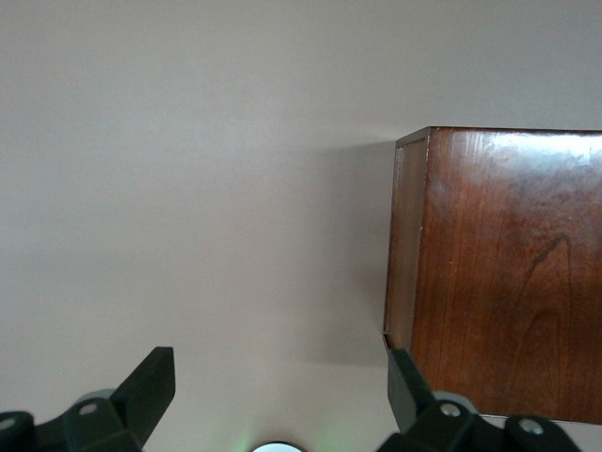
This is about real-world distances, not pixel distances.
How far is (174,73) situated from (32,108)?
10.72 inches

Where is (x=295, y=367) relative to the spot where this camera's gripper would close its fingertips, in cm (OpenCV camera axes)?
(-0.5, 19.7, 52.3)

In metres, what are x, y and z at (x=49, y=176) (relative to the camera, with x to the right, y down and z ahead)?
(-0.470, -0.099, 0.667)

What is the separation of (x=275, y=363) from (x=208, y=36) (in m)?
0.59

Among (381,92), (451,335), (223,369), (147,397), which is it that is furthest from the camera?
(223,369)

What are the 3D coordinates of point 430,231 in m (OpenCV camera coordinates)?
(0.144, 0.001, 0.416)

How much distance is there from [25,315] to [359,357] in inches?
25.98

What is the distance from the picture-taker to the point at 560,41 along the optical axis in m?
0.56

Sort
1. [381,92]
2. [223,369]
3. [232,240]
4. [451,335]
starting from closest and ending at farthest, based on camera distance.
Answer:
[451,335]
[381,92]
[232,240]
[223,369]

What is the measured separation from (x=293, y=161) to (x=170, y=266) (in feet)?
0.98

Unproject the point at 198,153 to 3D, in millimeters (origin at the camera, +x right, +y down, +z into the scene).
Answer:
(-186, -135, 638)

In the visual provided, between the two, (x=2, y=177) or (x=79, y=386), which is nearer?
(x=2, y=177)

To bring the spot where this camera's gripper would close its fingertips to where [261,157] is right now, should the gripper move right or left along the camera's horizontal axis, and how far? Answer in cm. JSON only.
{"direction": "left", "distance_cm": 6.2}

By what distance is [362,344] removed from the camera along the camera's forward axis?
2.194ft

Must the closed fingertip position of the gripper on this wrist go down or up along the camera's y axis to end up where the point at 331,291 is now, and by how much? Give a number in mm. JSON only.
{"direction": "down", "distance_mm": 48}

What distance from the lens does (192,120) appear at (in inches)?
24.81

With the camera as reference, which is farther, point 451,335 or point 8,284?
point 8,284

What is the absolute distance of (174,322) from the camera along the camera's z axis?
693mm

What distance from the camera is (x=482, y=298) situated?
42.3 centimetres

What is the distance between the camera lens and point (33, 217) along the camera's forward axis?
2.240 feet

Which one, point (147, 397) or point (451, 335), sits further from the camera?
point (451, 335)

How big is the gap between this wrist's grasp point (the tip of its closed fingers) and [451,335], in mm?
333

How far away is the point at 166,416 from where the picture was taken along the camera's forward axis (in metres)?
0.73

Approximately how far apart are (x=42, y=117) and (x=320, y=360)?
671mm

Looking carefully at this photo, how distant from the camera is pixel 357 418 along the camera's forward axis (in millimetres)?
693

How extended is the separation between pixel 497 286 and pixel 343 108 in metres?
0.36

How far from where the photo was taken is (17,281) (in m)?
0.71
